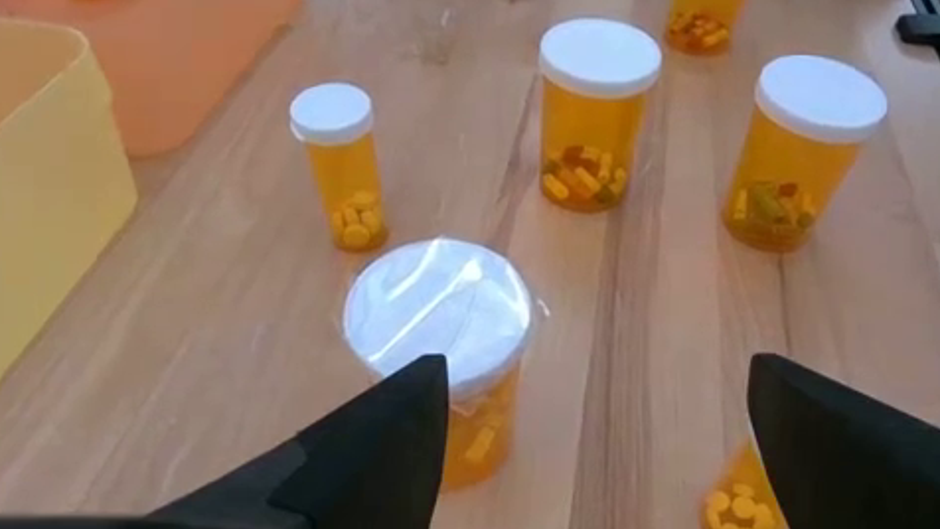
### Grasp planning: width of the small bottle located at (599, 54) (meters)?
0.038 m

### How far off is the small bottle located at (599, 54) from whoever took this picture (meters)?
0.232 m

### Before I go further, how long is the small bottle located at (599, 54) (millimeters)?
74 mm

